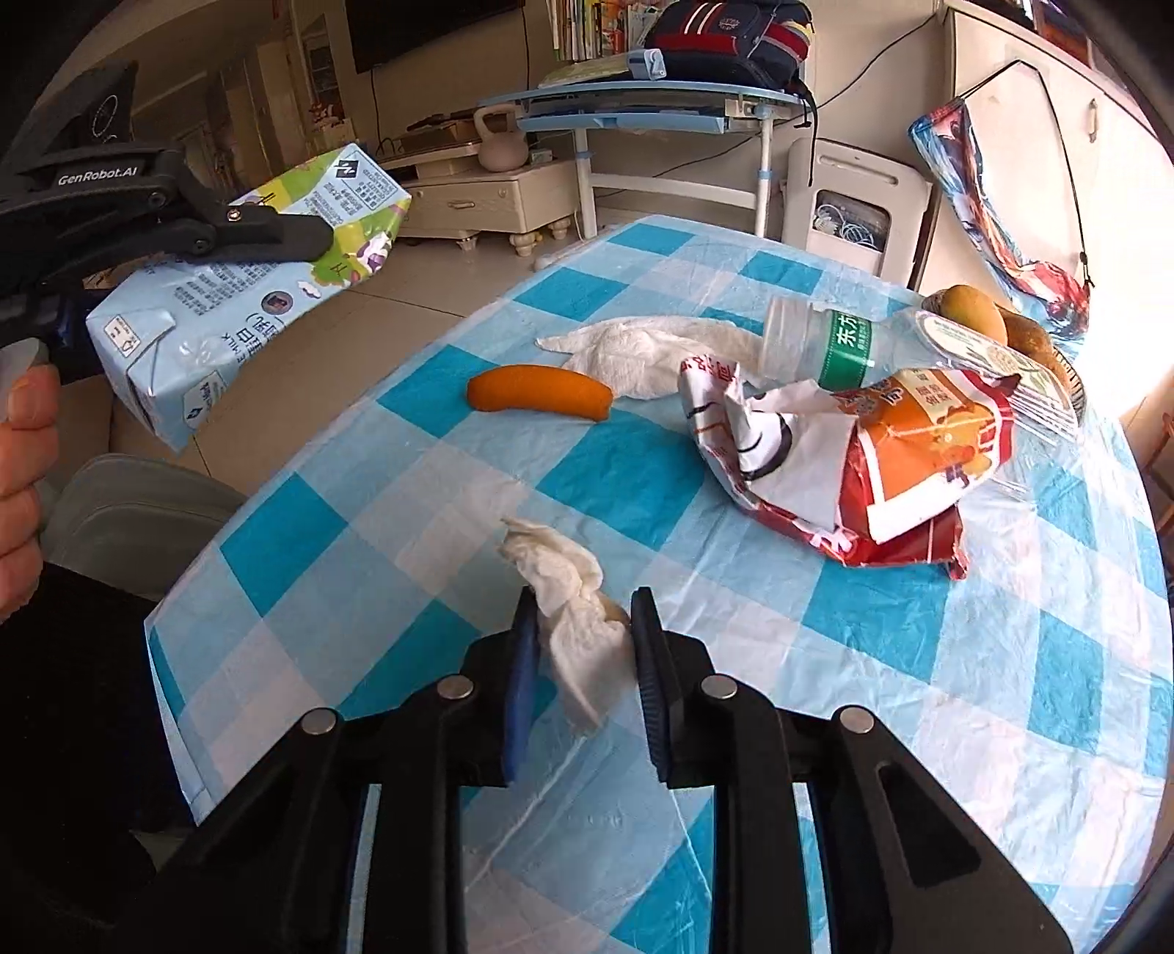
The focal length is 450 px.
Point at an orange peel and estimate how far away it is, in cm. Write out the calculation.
Position in the image: (540, 391)
Edges: (538, 411), (543, 365)
Apparent size = sqrt((543 - 538)**2 + (411 - 365)**2) = 46 px
Real size ~ 2.0 cm
Distance = focal length * real size / apparent size = 450 * 2.0 / 46 = 19.6 cm
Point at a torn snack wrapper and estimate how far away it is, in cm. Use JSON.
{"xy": [866, 463], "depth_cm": 11.7}
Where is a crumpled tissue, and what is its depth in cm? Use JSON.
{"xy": [580, 624], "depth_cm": 10.7}
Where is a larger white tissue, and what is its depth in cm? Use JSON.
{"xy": [646, 353], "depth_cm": 20.0}
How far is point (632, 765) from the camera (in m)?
0.106
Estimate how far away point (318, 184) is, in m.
0.107
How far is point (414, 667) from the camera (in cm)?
12.7
